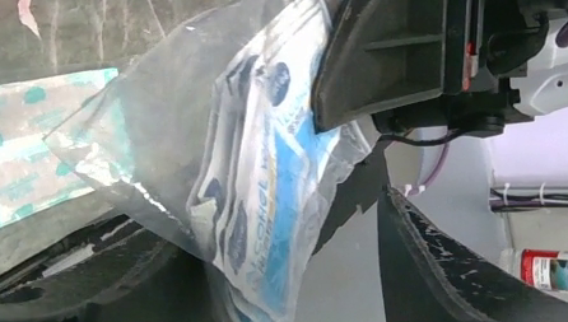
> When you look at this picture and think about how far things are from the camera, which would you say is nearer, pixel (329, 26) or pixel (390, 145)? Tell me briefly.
Pixel (329, 26) is closest.
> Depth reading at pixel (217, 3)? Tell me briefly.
It's about 39.6 cm away.
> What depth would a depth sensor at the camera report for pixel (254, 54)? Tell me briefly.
That's 14.4 cm.
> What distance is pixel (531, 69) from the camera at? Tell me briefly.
It's about 44.6 cm away.
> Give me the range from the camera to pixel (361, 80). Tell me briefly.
18.8 cm or so.
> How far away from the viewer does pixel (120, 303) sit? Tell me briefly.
It's about 7.4 cm away.
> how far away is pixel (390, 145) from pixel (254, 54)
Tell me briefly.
It's about 46.3 cm.
